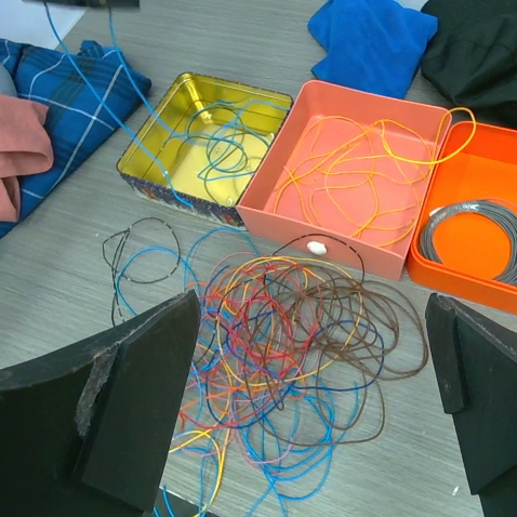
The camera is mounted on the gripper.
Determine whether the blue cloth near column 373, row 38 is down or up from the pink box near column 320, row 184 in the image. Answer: up
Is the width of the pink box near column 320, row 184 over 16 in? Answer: No
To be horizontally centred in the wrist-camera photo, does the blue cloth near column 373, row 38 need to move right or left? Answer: left
